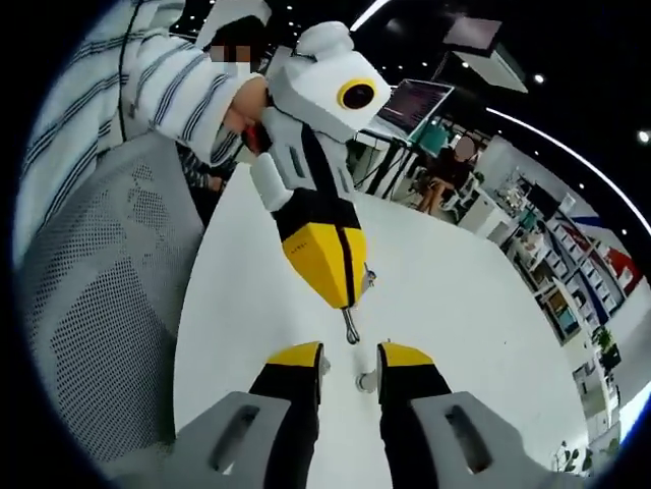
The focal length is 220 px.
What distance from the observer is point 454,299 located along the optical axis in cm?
40.8

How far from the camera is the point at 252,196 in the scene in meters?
0.378

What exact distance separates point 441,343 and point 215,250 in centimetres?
37.4

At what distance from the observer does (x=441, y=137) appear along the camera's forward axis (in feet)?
4.959

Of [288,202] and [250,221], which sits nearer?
[288,202]

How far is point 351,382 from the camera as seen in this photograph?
8.23 inches

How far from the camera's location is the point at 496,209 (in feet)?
9.099

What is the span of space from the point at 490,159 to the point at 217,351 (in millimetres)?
6375

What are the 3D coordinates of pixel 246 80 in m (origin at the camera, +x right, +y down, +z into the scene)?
(-0.076, -0.138, 0.124)

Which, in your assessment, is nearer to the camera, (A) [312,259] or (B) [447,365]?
(A) [312,259]

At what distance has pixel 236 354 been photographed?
0.599ft

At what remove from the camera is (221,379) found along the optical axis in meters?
0.156

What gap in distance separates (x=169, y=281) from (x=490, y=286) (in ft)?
2.522

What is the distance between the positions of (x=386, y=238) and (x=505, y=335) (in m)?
0.402

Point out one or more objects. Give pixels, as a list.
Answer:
- thin cotter pin (351, 324)

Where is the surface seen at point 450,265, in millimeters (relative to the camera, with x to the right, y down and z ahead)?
(289, 41, 510)

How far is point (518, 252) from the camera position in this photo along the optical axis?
2923mm

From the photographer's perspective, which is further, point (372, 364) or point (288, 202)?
point (372, 364)
